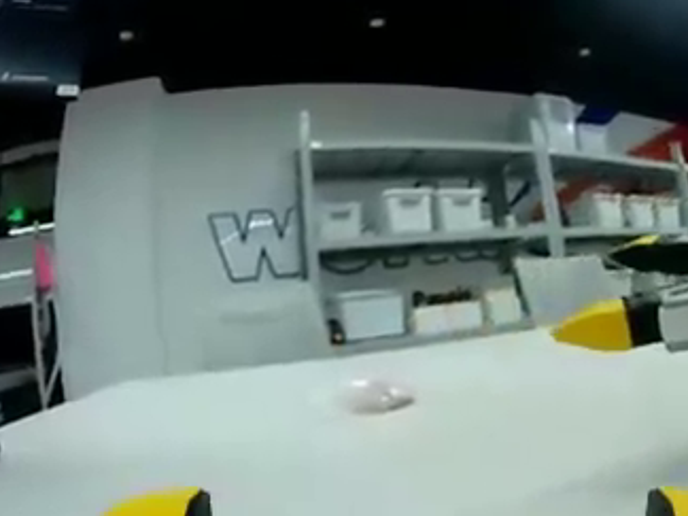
Of the pair the point at (555, 151) and the point at (644, 62), the one farther out is the point at (644, 62).
Of the pair the point at (251, 98) and the point at (113, 366), the one farther out is the point at (251, 98).
The camera sees the point at (604, 47) at a depth of 8.9 ft.
distance from the point at (113, 141) to the point at (113, 366) is roughly 4.8 ft
From the lens, the point at (587, 54) is about 9.2 ft away.
The camera depth at the point at (113, 141) is 9.0 ft.
